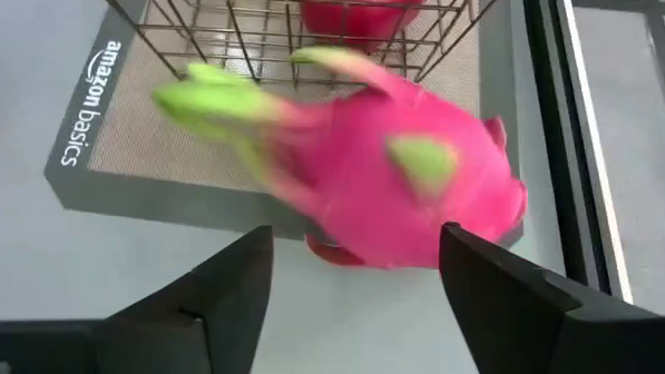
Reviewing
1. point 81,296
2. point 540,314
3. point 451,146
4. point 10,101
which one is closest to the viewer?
point 540,314

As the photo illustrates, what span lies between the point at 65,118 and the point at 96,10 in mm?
86

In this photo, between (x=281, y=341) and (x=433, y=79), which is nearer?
(x=281, y=341)

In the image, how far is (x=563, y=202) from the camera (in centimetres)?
23.2

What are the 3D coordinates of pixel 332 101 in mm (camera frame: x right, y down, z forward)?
(0, -37, 157)

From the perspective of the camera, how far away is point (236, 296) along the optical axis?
0.243 ft

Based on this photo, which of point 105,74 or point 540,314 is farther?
point 105,74

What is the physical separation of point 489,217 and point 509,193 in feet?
0.053

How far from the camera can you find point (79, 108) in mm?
229

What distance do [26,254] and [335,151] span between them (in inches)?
7.40

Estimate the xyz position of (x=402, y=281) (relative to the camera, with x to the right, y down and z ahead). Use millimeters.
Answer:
(41, 55, 213)

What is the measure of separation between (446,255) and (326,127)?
0.246ft

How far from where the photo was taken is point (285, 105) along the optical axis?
0.155 meters

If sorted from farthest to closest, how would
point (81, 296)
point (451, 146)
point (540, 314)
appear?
point (81, 296), point (451, 146), point (540, 314)

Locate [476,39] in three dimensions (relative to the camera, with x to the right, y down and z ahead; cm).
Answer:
(10.8, -11.1, 27.0)

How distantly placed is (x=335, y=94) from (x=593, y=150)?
173 mm

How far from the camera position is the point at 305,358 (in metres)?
0.197

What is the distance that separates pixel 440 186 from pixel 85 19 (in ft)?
0.879

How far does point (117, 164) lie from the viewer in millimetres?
220

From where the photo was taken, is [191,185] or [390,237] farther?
[191,185]

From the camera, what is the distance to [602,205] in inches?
8.79

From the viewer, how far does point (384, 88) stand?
0.486ft

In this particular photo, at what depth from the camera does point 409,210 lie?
0.145 meters
